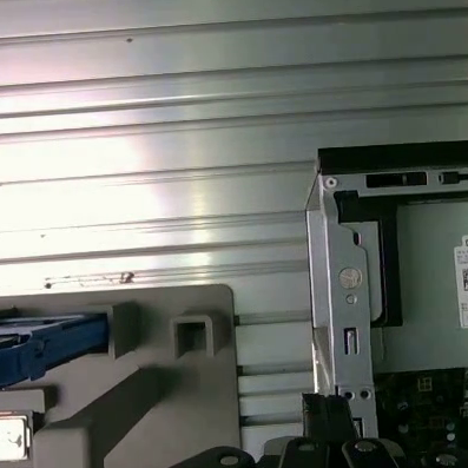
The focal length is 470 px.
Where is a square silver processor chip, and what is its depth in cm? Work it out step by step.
Position in the image: (7, 432)
Edge pixels: (7, 415), (7, 461)
Span in the image = 461 − 415 = 46 px
True span ≈ 3.4 cm
Depth = focal length × true span ÷ span in the image = 470 × 3.4 ÷ 46 = 34.7 cm
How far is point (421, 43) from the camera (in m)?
0.383
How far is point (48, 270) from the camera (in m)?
0.374
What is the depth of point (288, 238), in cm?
37.5
